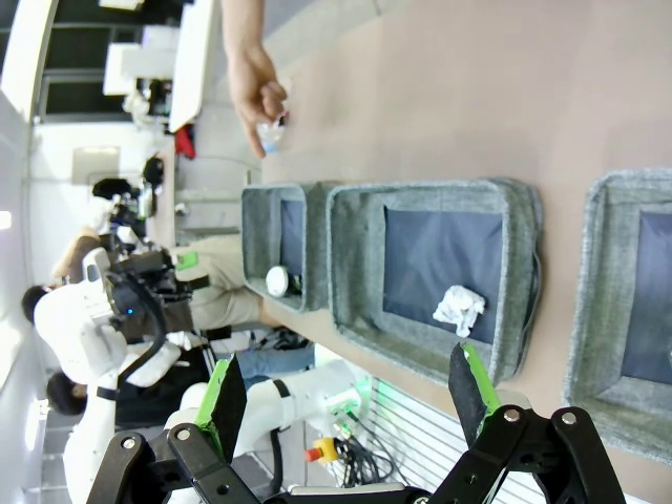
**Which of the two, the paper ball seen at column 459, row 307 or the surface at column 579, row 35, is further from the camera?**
the paper ball seen at column 459, row 307

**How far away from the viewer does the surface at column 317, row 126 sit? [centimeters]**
71.2 centimeters

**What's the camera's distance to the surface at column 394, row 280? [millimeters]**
561 millimeters

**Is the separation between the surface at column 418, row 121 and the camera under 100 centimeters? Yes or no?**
yes

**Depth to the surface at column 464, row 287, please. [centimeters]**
45.4 centimeters

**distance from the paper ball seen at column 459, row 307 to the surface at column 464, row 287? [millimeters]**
34 millimeters

